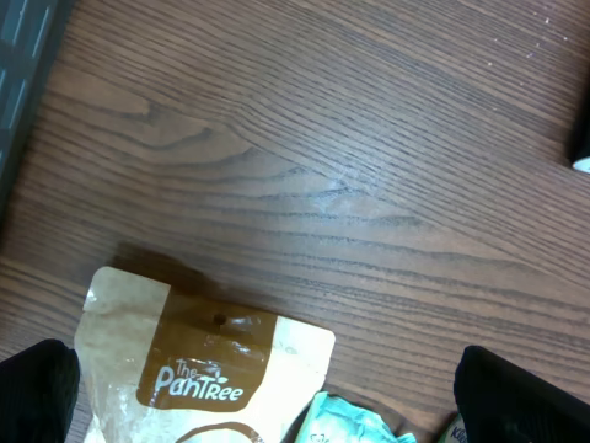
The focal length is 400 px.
Does the direction the gripper faces take it within 50 millimeters of the tan PanTree pouch?

no

Tell me whether the jaws would still fall short of the tan PanTree pouch once pushed 70 millimeters along their axis.

yes

